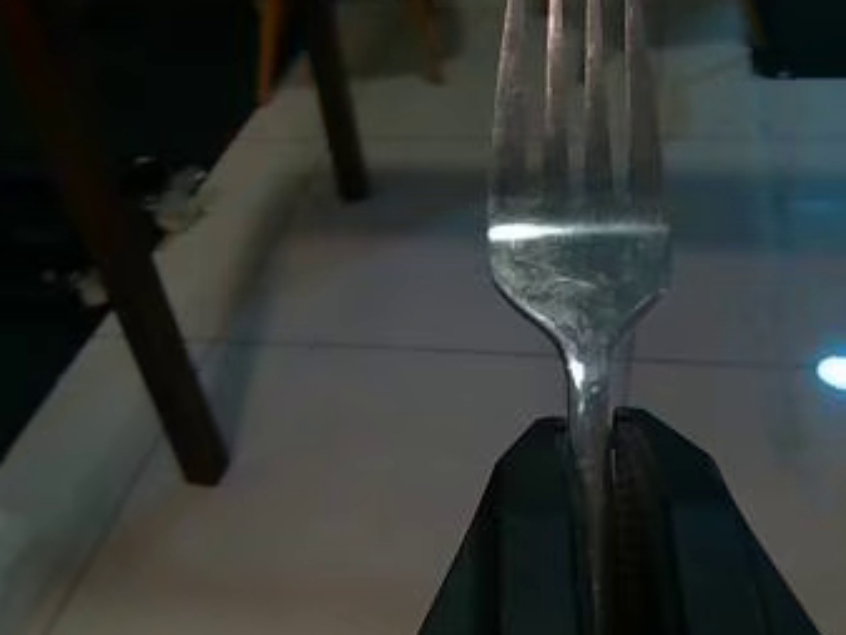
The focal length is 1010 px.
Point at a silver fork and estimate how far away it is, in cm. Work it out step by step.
Position in the image: (578, 229)
Opposite edges: (490, 252), (669, 252)
Size in the image = 669 - 490 = 179 px
Real size ≈ 2.1 cm
Depth = focal length · real size / size in the image = 1010 · 2.1 / 179 = 11.8 cm
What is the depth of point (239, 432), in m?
1.200
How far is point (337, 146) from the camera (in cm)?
151.9
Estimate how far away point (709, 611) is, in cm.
7.3
